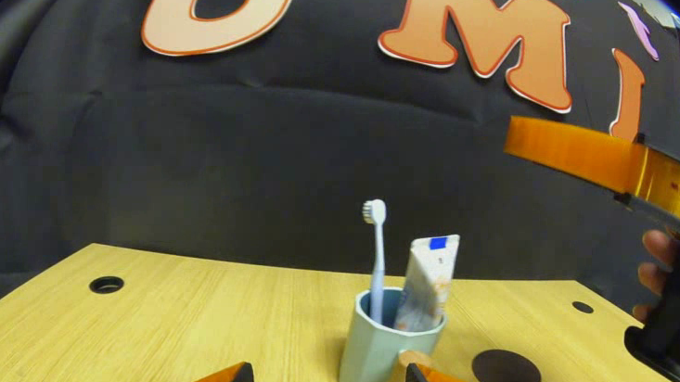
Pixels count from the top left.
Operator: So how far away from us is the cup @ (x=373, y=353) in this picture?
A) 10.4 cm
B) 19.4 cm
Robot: B) 19.4 cm
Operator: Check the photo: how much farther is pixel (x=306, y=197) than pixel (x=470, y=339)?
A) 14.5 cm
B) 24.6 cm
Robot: A) 14.5 cm
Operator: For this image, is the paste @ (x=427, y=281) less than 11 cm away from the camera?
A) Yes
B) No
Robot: B) No
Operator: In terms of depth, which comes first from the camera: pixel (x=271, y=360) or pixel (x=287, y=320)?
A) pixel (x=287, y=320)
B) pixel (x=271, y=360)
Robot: B) pixel (x=271, y=360)
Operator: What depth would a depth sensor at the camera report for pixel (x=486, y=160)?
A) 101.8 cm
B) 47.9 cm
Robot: B) 47.9 cm
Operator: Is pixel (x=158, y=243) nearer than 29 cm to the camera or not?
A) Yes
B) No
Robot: B) No
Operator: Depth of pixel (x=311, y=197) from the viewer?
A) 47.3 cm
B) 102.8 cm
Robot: A) 47.3 cm
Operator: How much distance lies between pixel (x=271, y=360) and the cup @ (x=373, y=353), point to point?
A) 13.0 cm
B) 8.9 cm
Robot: A) 13.0 cm
